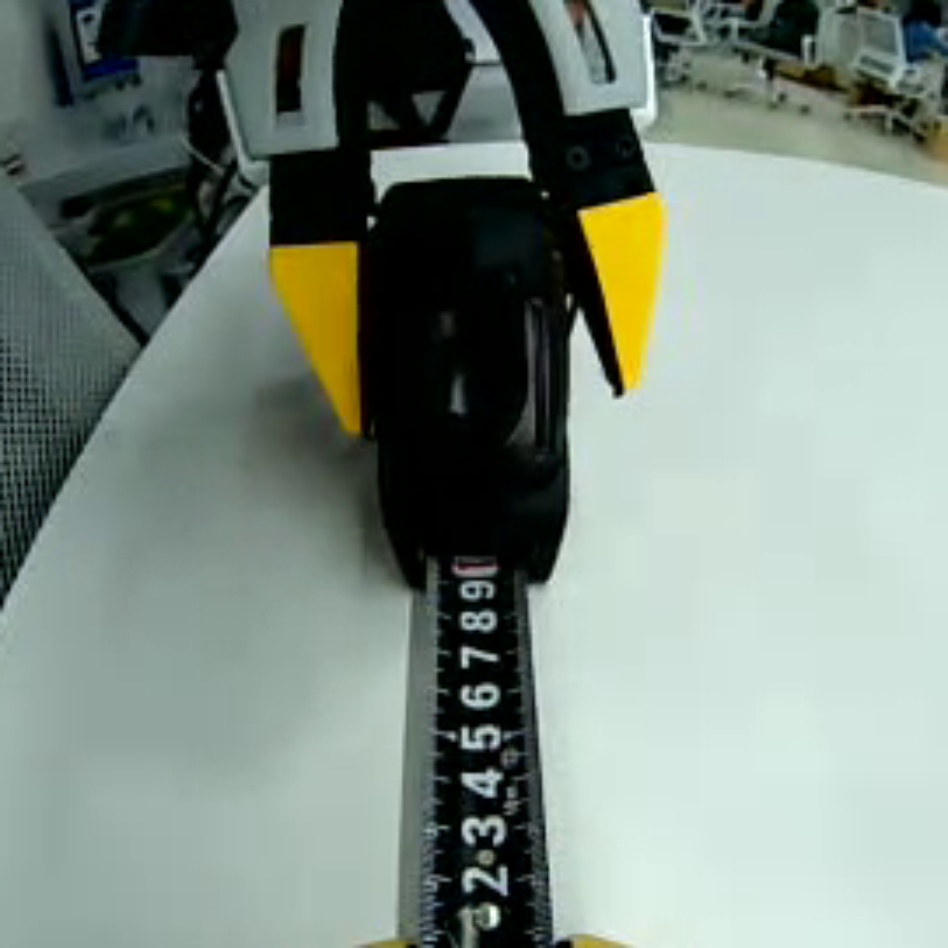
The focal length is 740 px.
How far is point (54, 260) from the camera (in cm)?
25.8
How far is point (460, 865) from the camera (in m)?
0.126
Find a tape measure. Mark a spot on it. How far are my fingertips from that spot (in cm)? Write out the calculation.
Where the fingertips would meet: at (509, 914), depth ≈ 12.5 cm
Tape measure: at (484, 841), depth ≈ 13.0 cm
Forward = object depth − fingertip depth = 13.0 − 12.5 = 0.5 cm
Right of the fingertips ≈ -0.5 cm
Down from the fingertips ≈ -1.3 cm
Distance = √(forward² + right² + down²) = √(0.5² + (-0.5)² + (-1.3)²) = 1.5 cm
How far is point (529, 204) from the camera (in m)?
0.161
